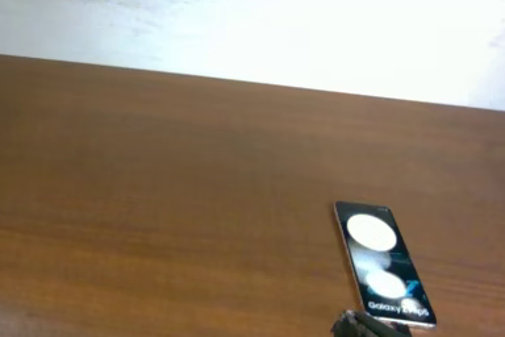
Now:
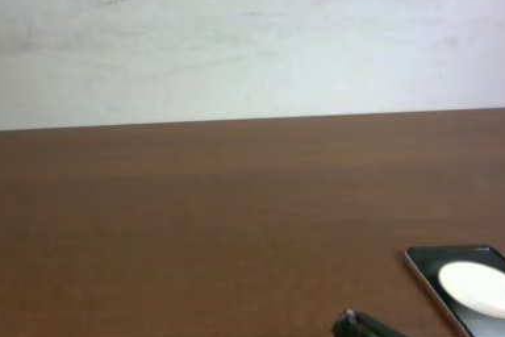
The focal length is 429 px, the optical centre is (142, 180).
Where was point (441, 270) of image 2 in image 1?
[350, 218]
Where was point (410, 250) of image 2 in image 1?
[338, 203]
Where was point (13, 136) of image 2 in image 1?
[72, 67]
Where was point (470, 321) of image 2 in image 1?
[353, 249]
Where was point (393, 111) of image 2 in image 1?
[373, 95]
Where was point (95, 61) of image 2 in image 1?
[146, 18]
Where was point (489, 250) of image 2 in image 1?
[387, 211]
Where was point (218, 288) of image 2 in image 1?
[210, 206]
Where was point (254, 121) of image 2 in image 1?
[262, 86]
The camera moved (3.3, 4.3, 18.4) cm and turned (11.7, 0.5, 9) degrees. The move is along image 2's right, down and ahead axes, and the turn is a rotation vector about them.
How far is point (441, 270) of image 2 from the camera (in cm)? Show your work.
Same point in image 1: (350, 218)
Lens distortion: small
Without the rotation = (350, 218) rotated by (-11.7, -0.5, -9) degrees = (362, 274)
Shift in x = 362 − 441 = -79 px
Pixels from centre = 362 − 142 = 220 px
Depth = (focal length × move right − pixels from centre × move ahead) ÷ shift = (429 × 3.3 − 220 × 18.4) ÷ (-79) = (1415.7 − 4048) ÷ (-79) = -2632.3 ÷ (-79) = 33.3 cm
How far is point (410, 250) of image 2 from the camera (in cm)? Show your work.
Same point in image 1: (338, 203)
Lens distortion: small
Without the rotation = (338, 203) rotated by (-11.7, -0.5, -9) degrees = (346, 261)
Shift in x = 346 − 410 = -64 px
Pixels from centre = 346 − 142 = 204 px
Depth = (focal length × move right − pixels from centre × move ahead) ÷ shift = (429 × 3.3 − 204 × 18.4) ÷ (-64) = (1415.7 − 3753.6) ÷ (-64) = -2337.9 ÷ (-64) = 36.5 cm
